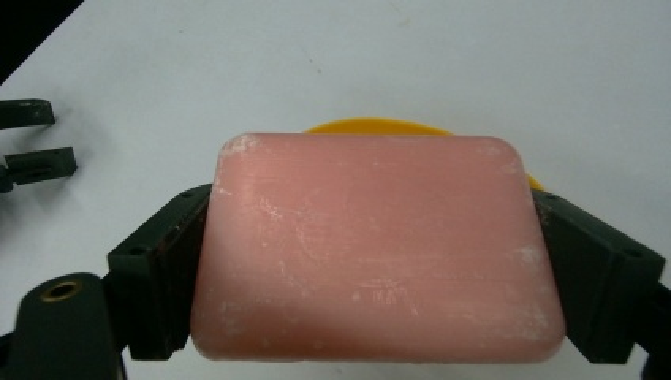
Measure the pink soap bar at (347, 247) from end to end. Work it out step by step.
Physical size ≈ 7.4 cm
Edges: (204, 246), (545, 249)
Size in the image = sqrt((545 - 204)^2 + (249 - 246)^2) = 341 px
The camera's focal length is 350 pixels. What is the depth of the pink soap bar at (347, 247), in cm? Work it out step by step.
Distance = focal length * physical size / size in the image = 350 * 7.4 / 341 = 7.6 cm
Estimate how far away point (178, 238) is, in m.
0.071
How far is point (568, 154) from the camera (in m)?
0.182
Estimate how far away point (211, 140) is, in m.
0.254
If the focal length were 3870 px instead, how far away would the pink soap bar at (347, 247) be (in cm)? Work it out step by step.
Distance = focal length * physical size / size in the image = 3870 * 7.4 / 341 = 84.0 cm
